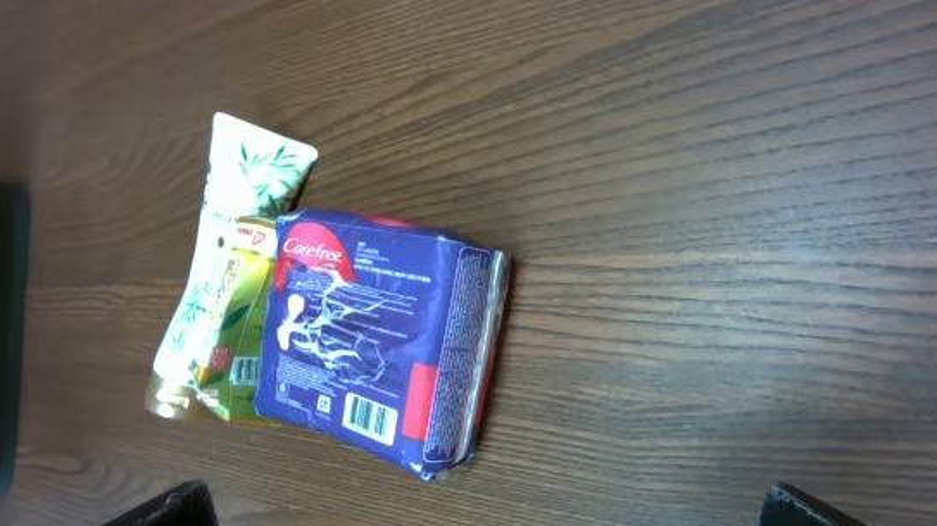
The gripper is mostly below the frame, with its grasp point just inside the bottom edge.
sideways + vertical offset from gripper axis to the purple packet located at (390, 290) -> left 4.8cm and down 3.8cm
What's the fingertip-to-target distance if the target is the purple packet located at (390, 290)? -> ~19.7cm
